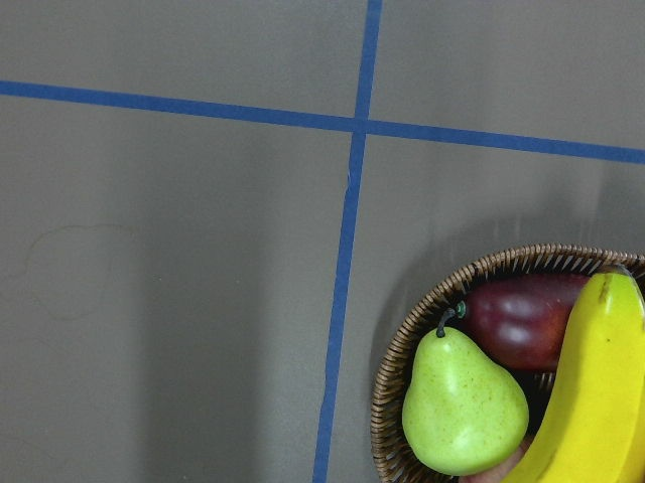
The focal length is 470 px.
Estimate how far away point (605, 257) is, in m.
0.295
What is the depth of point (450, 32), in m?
0.327
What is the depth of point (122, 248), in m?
0.337
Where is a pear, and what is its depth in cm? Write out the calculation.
Pixel: (464, 404)
Endpoints: (415, 454), (496, 363)
Size in the image = √((496 - 415)² + (454 - 363)²) = 122 px
Real size ≈ 7.4 cm
Depth = focal length × real size / size in the image = 470 × 7.4 / 122 = 28.5 cm
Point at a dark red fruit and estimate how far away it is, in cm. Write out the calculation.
Pixel: (519, 317)
Endpoints: (499, 362), (532, 275)
Size in the image = √((532 - 499)² + (362 - 275)²) = 93 px
Real size ≈ 5.9 cm
Depth = focal length × real size / size in the image = 470 × 5.9 / 93 = 29.8 cm
